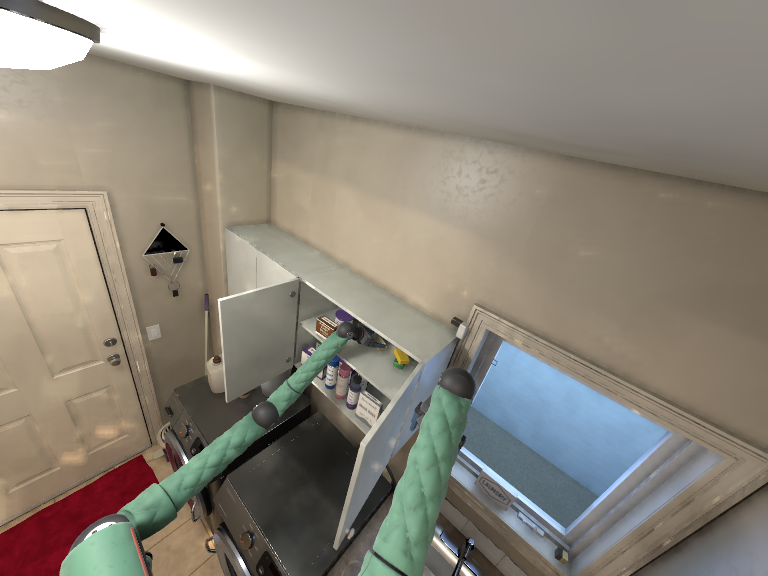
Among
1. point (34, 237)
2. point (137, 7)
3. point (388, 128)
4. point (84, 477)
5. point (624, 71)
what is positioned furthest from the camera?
point (84, 477)

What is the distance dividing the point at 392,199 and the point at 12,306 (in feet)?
6.58

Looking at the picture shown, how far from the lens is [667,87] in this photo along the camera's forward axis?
203 millimetres

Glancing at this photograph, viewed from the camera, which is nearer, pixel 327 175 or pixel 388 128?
pixel 388 128

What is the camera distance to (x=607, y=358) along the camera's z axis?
914 mm

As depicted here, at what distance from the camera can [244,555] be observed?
1.31 meters

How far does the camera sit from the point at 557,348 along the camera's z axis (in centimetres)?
98.3

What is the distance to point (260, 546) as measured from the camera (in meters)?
1.29

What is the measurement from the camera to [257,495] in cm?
143.3

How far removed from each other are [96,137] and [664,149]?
7.096 feet

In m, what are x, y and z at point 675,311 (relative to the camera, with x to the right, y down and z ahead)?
(0.816, 0.066, 0.786)

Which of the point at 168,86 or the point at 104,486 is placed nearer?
the point at 168,86

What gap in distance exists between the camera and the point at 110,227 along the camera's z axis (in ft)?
5.15

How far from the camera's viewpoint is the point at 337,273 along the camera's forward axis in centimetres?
151.2

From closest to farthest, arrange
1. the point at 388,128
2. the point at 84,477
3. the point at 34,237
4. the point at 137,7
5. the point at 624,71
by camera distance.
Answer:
the point at 624,71, the point at 137,7, the point at 388,128, the point at 34,237, the point at 84,477

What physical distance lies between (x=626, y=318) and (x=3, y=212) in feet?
8.39

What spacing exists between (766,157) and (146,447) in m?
3.52

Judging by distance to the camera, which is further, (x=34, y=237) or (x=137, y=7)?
(x=34, y=237)

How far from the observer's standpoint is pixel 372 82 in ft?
1.42

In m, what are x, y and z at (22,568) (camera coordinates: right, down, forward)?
(-2.165, 1.680, 1.682)

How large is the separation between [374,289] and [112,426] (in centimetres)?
230.4

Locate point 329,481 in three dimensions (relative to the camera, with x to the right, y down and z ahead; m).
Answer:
(-0.302, 1.074, 1.558)

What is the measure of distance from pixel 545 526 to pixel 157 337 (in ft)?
8.58
